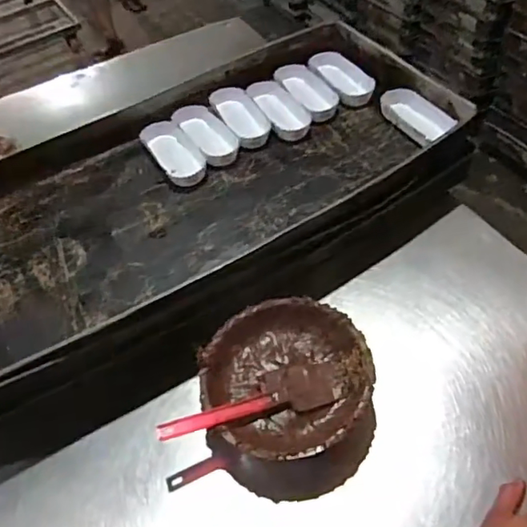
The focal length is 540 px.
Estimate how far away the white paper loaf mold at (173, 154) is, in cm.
85.5
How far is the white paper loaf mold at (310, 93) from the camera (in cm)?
95.2
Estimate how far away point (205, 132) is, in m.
0.87
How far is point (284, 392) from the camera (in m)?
0.62
